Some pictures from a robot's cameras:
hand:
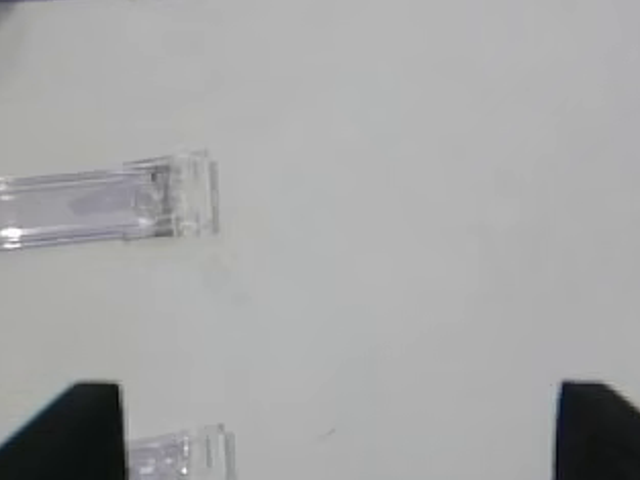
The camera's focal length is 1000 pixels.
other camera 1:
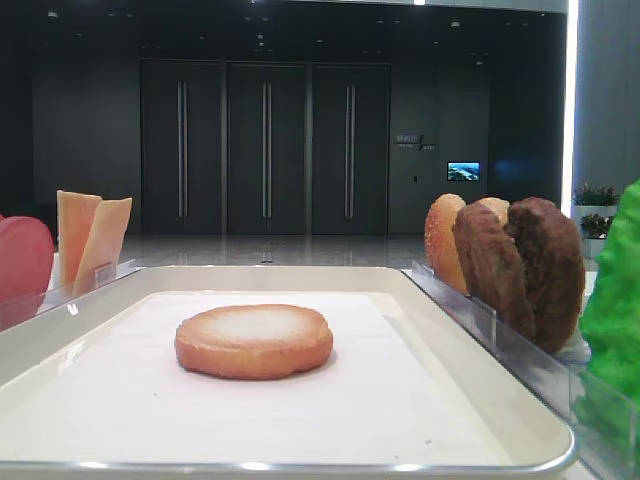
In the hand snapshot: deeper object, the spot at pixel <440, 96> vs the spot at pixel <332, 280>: spot at pixel <440, 96>
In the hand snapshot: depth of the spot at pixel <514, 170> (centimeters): 38.4
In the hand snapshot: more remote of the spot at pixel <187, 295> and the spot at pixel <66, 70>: spot at pixel <66, 70>
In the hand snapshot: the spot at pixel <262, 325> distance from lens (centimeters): 33.8
